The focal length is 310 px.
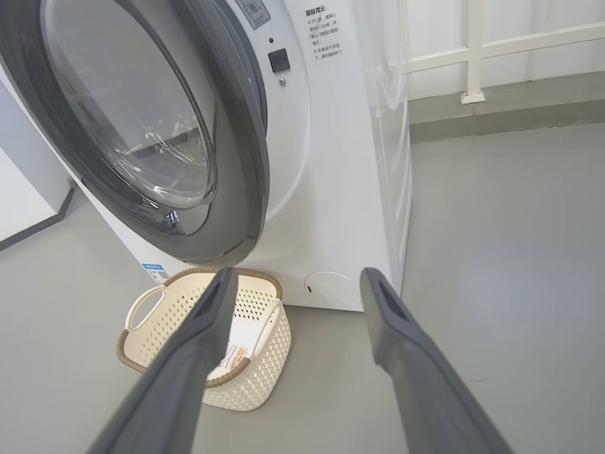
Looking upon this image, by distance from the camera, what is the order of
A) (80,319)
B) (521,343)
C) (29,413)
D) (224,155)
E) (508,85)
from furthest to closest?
(508,85) > (80,319) > (29,413) > (521,343) > (224,155)

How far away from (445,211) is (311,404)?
0.53 meters

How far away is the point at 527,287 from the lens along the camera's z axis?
0.54 meters

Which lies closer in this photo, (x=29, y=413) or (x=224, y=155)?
(x=224, y=155)

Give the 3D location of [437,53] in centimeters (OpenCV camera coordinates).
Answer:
(42.5, -55.0, 99.1)

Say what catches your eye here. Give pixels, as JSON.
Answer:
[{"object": "window railing", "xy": [473, 56]}]

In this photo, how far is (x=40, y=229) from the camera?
1552mm

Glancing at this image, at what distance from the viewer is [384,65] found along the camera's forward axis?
413 mm

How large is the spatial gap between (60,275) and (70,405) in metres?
0.64

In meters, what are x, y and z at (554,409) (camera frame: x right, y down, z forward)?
(0.318, 0.230, 0.392)

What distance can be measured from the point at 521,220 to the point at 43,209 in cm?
200.6

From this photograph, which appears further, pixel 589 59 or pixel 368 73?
pixel 589 59

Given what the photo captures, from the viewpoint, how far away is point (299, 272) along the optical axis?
1.787 ft

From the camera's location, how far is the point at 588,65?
3.145 feet

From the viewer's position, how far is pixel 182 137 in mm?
443

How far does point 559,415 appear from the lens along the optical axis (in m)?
0.39

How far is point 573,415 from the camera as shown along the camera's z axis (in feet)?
1.25

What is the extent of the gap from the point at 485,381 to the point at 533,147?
2.427 feet
